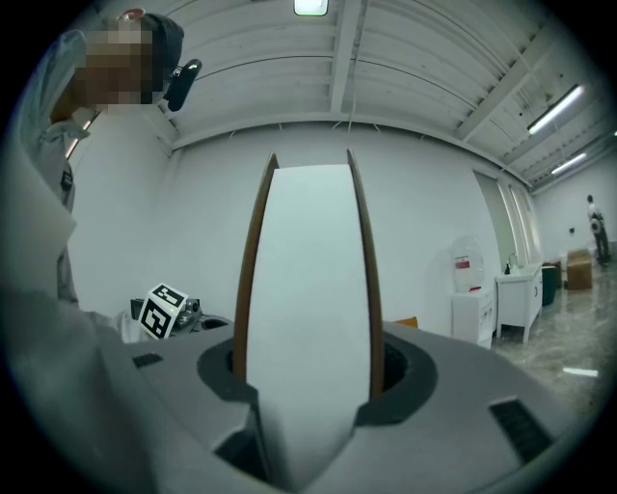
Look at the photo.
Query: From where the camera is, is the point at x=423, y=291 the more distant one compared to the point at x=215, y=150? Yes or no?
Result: no
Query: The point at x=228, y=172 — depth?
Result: 1190 millimetres
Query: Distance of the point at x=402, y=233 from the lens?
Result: 1094 millimetres
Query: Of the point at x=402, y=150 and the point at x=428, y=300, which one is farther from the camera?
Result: the point at x=402, y=150
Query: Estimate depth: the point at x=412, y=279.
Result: 1020 millimetres
